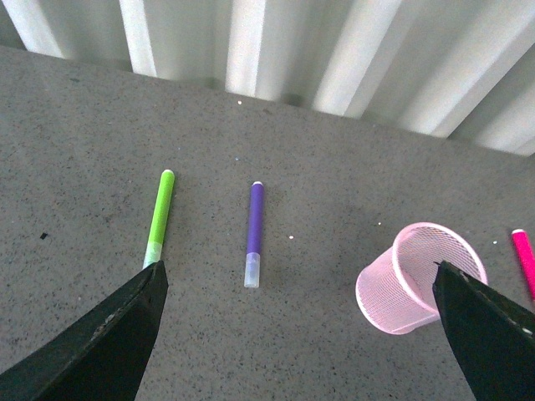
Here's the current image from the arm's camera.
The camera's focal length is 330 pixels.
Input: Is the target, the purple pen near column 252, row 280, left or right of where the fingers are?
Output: left
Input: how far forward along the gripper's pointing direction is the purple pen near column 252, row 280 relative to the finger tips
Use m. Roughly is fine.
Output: 0.18 metres
